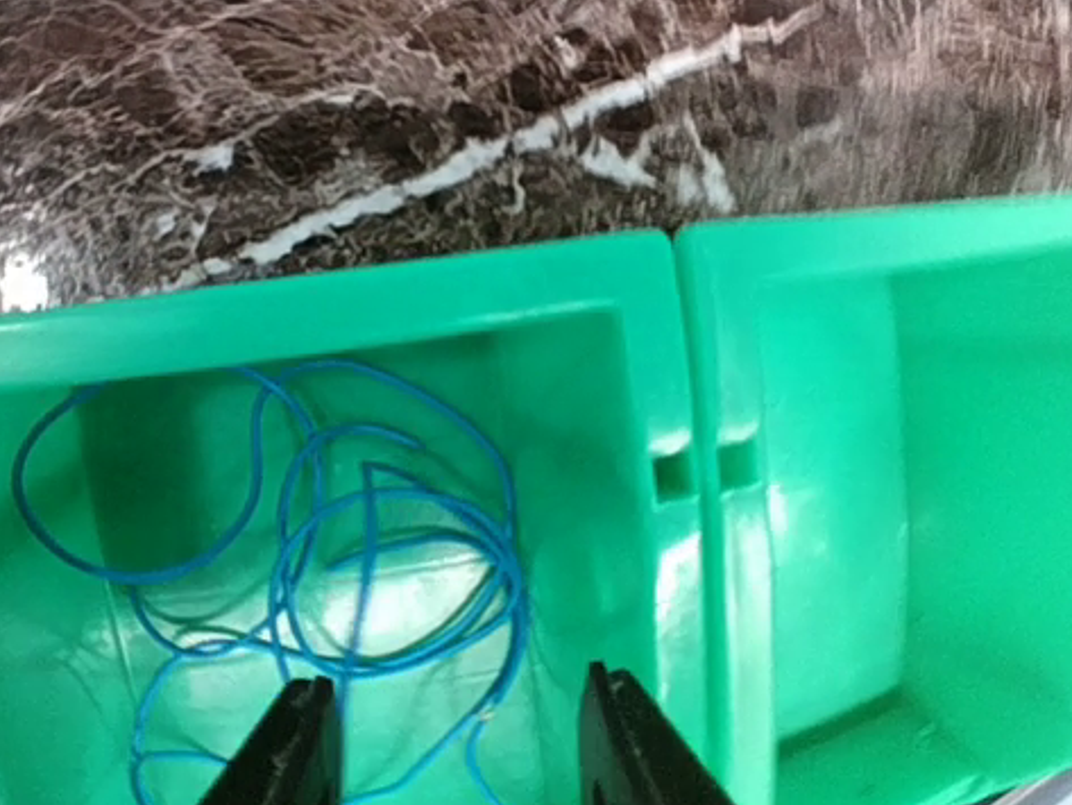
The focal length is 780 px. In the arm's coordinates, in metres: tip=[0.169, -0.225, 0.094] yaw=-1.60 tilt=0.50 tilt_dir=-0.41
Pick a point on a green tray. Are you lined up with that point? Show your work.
Green tray: pixel (923, 384)
Going straight down, the gripper lands at: (387, 551)
Offset right in the picture ≈ 0.148 m
Offset up in the picture ≈ 0.033 m
Picture right, in the arm's axes = (cos(yaw), sin(yaw)) = (cos(-1.60), sin(-1.60)) = (-0.029, -1.000)
Picture up, in the arm's axes = (-sin(yaw), cos(yaw)) = (1.000, -0.029)
Move = offset right × picture right + offset up × picture up = 0.148 × (-0.029, -1.000) + 0.033 × (1.000, -0.029) = (0.029, -0.149) m
New position = tip + move = (0.169, -0.225) + (0.029, -0.149) = (0.198, -0.374) m
Distance to move = √(0.029² + (-0.149)²) = 0.152 m
Lined up (within 0.02 m)? 0.152 ≥ 0.02, so no
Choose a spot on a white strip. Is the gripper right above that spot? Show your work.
White strip: pixel (676, 66)
Going straight down, the gripper lands at: (387, 551)
Offset right in the picture ≈ 0.078 m
Offset up in the picture ≈ 0.119 m
Picture right, in the arm's axes = (cos(yaw), sin(yaw)) = (cos(-1.60), sin(-1.60)) = (-0.029, -1.000)
Picture up, in the arm's axes = (-sin(yaw), cos(yaw)) = (1.000, -0.029)
Move = offset right × picture right + offset up × picture up = 0.078 × (-0.029, -1.000) + 0.119 × (1.000, -0.029) = (0.117, -0.081) m
New position = tip + move = (0.169, -0.225) + (0.117, -0.081) = (0.286, -0.306) m
Distance to move = √(0.117² + (-0.081)²) = 0.142 m
Lined up (within 0.02 m)? 0.142 ≥ 0.02, so no
